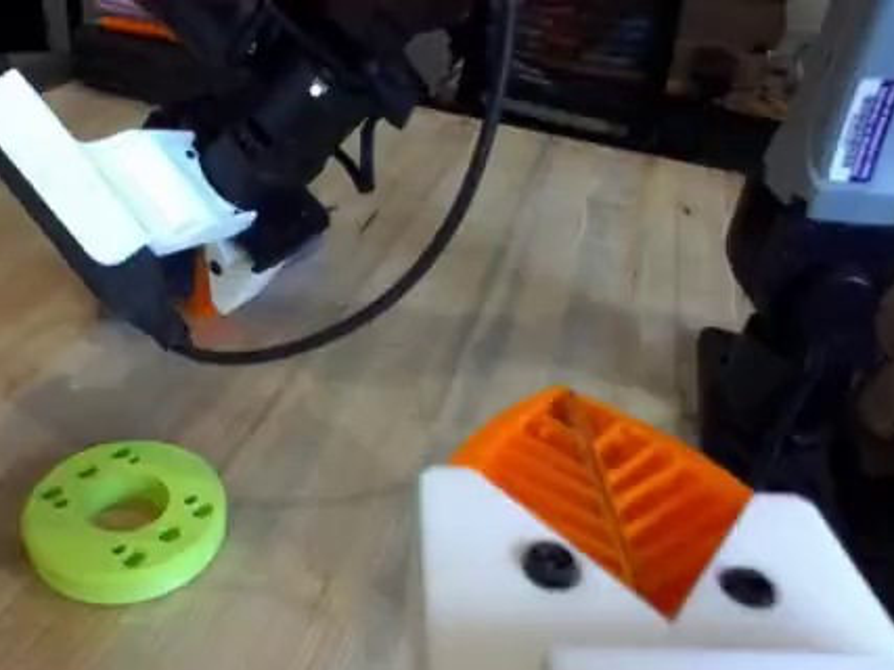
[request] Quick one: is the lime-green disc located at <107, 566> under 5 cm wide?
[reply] Nope
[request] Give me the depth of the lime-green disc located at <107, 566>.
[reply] 31.9 cm
